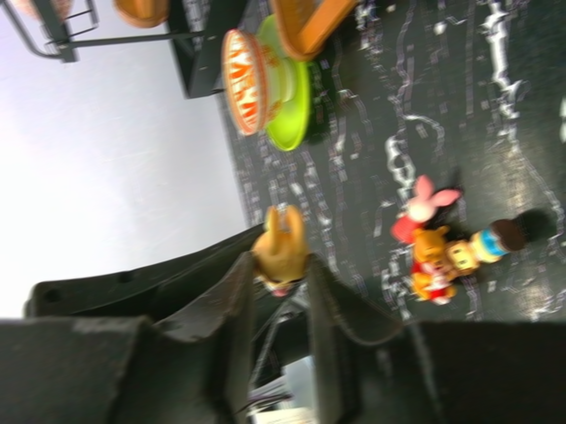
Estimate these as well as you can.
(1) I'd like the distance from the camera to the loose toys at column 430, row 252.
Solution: 23.7 centimeters
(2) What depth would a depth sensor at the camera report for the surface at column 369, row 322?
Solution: 7.6 centimeters
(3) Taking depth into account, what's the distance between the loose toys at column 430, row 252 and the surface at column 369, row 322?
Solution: 18.0 centimeters
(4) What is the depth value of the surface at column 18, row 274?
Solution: 65.8 centimeters
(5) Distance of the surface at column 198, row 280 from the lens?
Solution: 17.5 centimeters
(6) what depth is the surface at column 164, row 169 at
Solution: 74.6 centimeters
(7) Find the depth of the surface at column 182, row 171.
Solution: 75.7 centimeters
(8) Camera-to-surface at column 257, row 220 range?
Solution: 70.6 centimeters
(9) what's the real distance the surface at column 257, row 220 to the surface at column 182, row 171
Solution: 20.6 centimeters
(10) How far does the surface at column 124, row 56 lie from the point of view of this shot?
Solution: 71.4 centimeters
